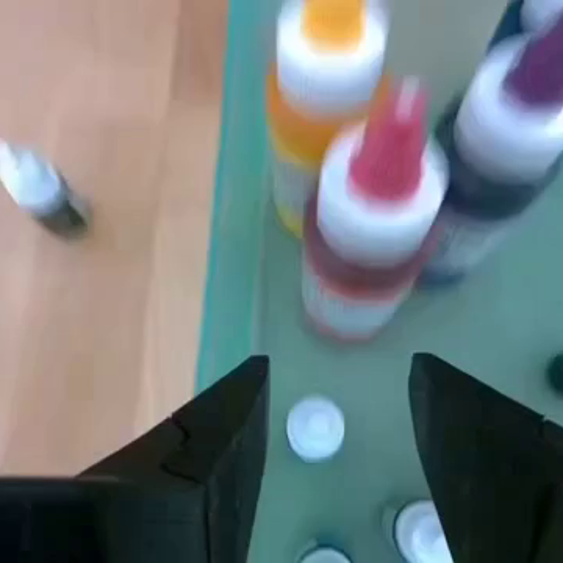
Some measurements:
In the gripper's frame, the white cap at (316, 427) sits relative to its pointing line, up or down, at 3.2 cm down.
The lateral correction needed for the tiny white-capped bottle at (35, 185) is to the left.
Centering the tool tip on the white cap at (316, 427) calls for a sideways translation of 0.5 cm left.
The three-part move needed to put the fingertips on the orange-capped bottle at (327, 75) is 0.3 cm left, 6.1 cm up and 3.2 cm forward.
